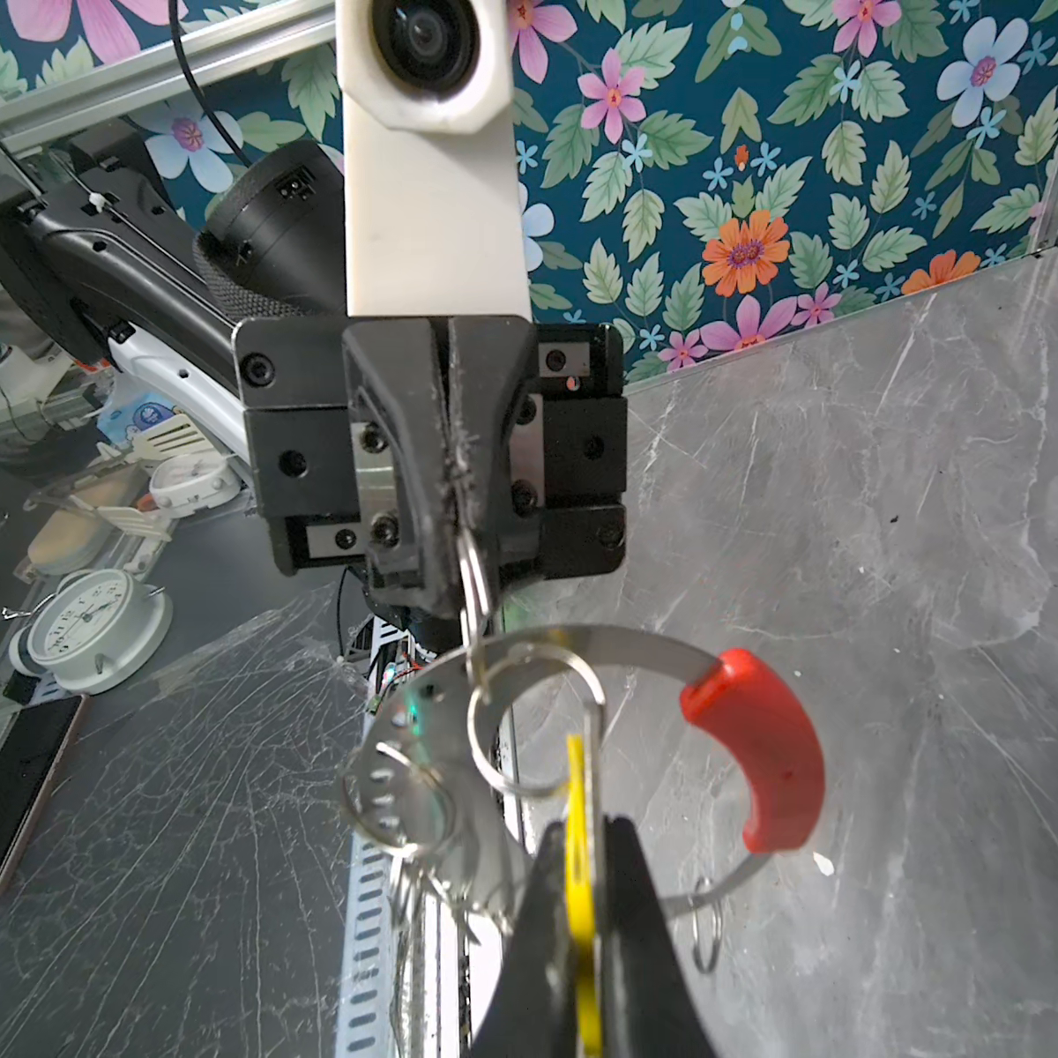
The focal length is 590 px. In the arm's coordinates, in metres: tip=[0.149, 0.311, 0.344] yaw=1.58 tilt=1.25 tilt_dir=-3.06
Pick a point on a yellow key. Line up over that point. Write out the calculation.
Yellow key: at (577, 770)
Going straight down, the gripper lands at: (715, 1047)
Gap right in the picture: about 0.003 m
Gap up in the picture: about 0.005 m
Picture right, in the arm's axes = (cos(yaw), sin(yaw)) = (cos(1.58), sin(1.58)) = (-0.009, 1.000)
Picture up, in the arm's axes = (-sin(yaw), cos(yaw)) = (-1.000, -0.009)
Move = gap right * picture right + gap up * picture up = 0.003 * (-0.009, 1.000) + 0.005 * (-1.000, -0.009) = (-0.005, 0.003) m
Target = tip + move = (0.149, 0.311) + (-0.005, 0.003) = (0.144, 0.314) m
Distance to move = sqrt((-0.005)^2 + 0.003^2) = 0.006 m
Lined up before moving (within 0.02 m)? 0.006 < 0.02, so yes
